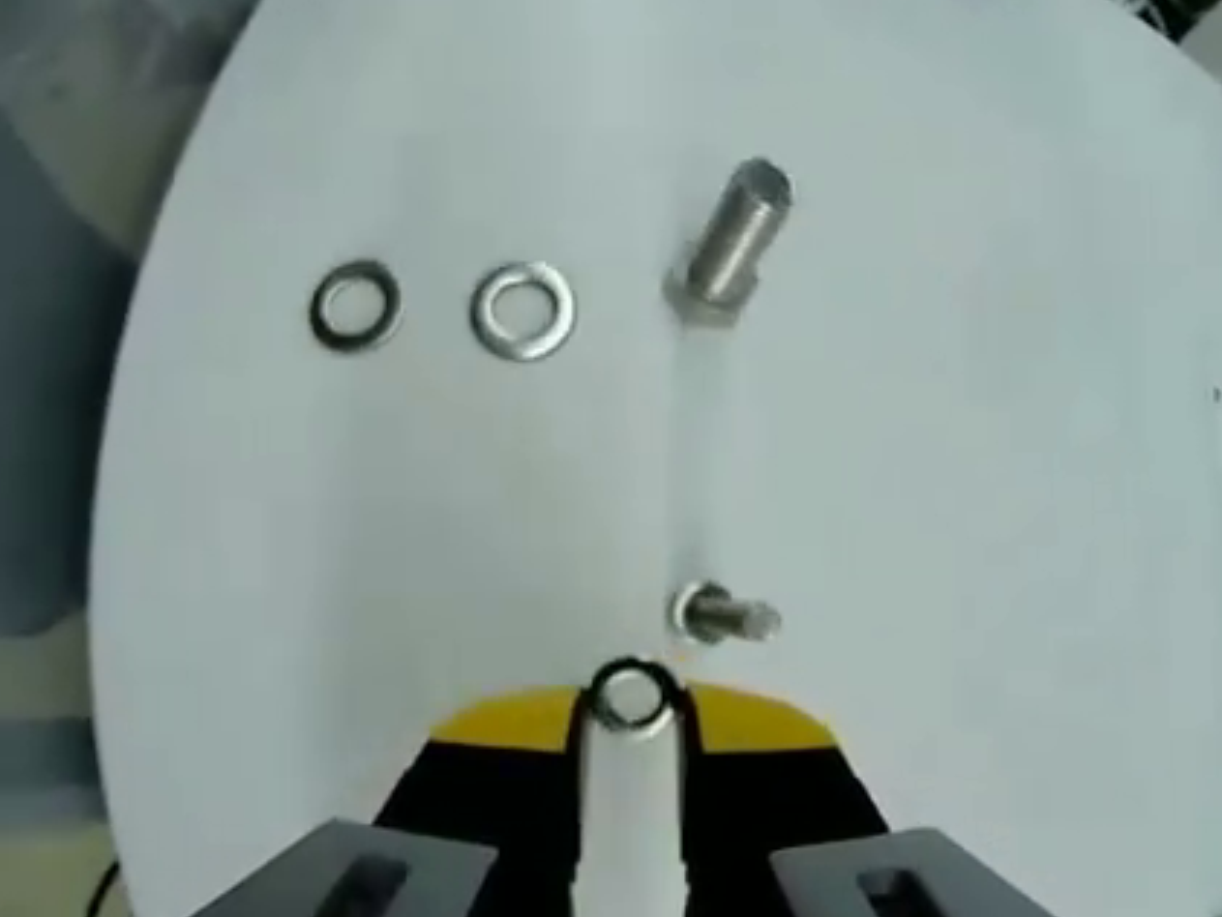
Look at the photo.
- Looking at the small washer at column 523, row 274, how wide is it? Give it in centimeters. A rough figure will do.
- 3 centimetres.
